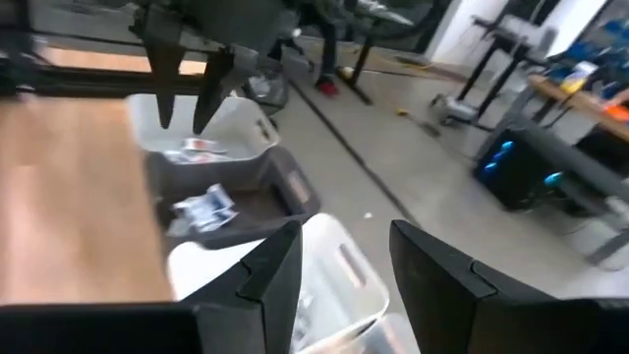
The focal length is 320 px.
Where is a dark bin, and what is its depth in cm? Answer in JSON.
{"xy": [267, 186], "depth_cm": 51.2}
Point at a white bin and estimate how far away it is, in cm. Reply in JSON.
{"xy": [239, 127], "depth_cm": 57.2}
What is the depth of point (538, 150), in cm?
224.1
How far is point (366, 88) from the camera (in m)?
3.506
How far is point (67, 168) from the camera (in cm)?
42.5
